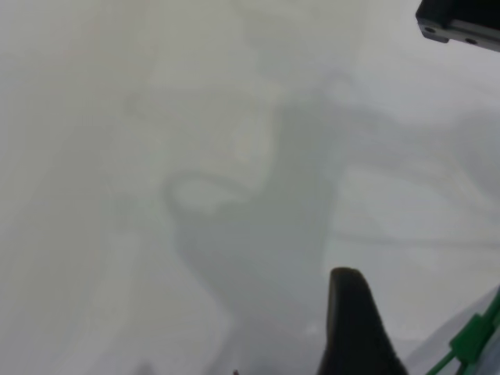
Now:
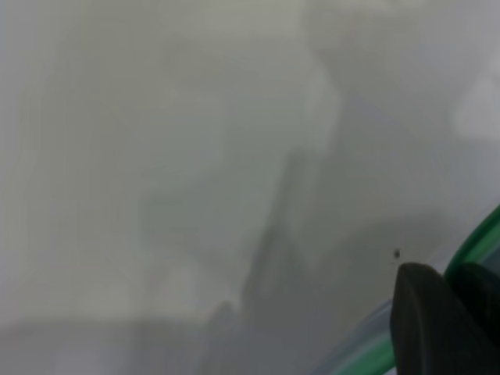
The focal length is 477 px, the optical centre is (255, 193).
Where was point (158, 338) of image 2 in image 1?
out of view
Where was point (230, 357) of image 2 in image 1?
out of view
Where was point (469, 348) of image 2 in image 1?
on the gripper
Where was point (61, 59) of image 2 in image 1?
out of view
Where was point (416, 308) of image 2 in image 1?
on the gripper
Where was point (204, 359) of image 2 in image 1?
out of view
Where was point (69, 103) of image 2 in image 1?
out of view
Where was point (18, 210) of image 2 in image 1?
out of view
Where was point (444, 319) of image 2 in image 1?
on the gripper
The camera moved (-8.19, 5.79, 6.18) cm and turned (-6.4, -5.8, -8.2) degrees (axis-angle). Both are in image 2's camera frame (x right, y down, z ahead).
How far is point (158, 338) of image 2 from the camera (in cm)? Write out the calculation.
Same point in image 1: out of view, so can't triangulate
Depth: about 22.6 cm
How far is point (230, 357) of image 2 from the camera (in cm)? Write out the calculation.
Same point in image 1: out of view, so can't triangulate
Depth: about 23.3 cm
